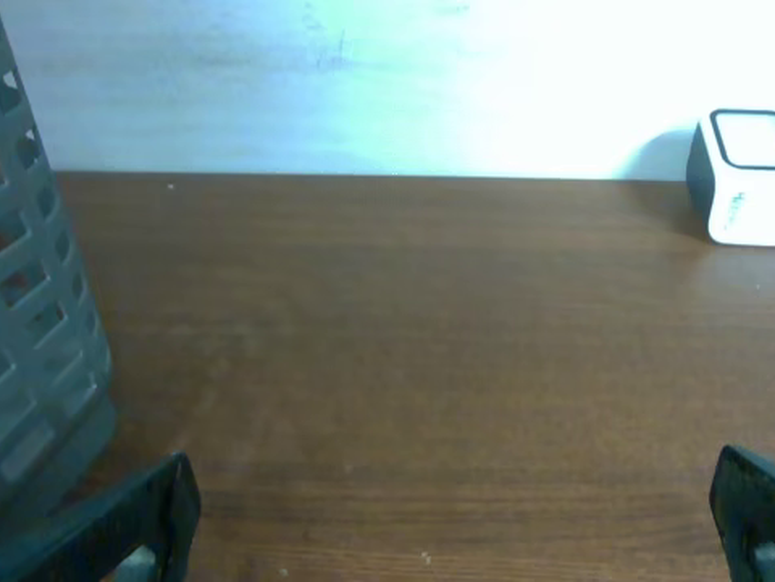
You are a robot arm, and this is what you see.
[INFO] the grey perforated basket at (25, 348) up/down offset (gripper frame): Down 5 centimeters
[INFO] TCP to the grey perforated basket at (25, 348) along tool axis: 12 centimeters
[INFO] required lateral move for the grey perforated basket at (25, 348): Left
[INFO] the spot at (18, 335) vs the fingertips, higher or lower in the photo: Higher
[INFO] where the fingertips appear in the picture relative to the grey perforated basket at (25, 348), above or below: Below
